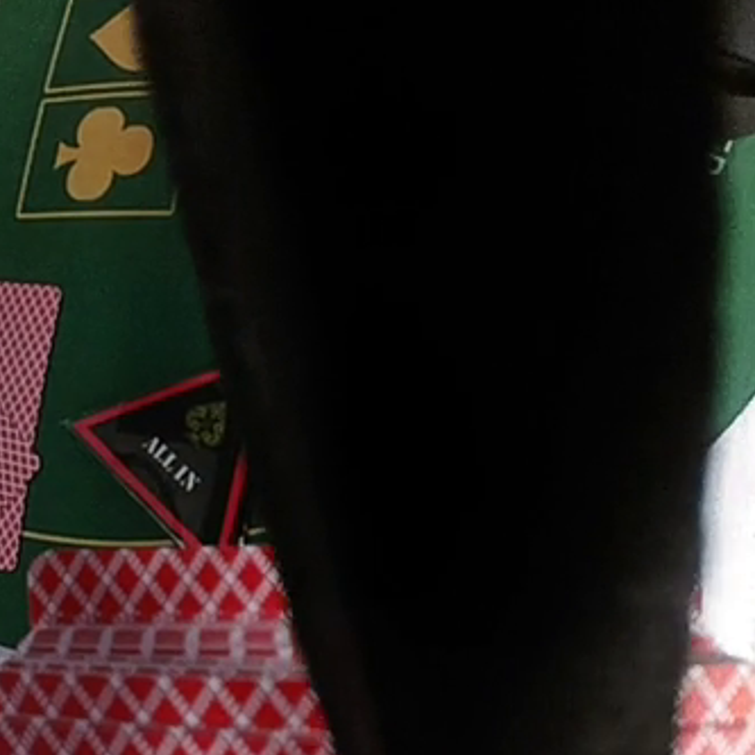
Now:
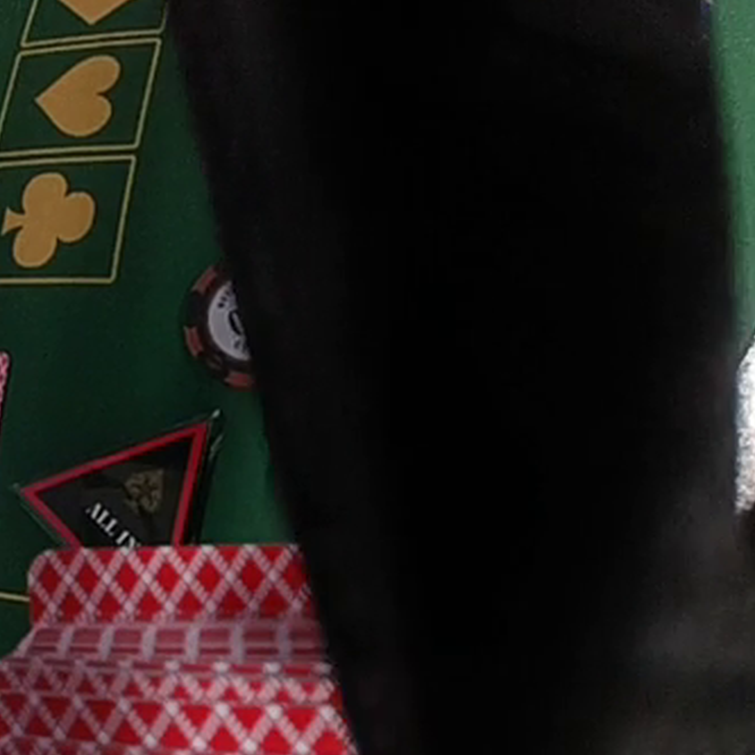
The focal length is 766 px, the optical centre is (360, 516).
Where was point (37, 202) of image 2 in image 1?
[92, 136]
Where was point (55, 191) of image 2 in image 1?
[112, 125]
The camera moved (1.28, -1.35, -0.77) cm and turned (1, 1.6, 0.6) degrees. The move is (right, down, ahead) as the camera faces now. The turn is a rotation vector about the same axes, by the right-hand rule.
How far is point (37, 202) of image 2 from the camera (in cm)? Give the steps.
Same point in image 1: (92, 136)
Lens distortion: too large to triangulate
Estimated depth ≈ 21.8 cm
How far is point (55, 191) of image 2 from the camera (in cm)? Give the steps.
Same point in image 1: (112, 125)
Lens distortion: too large to triangulate
Estimated depth ≈ 21.8 cm
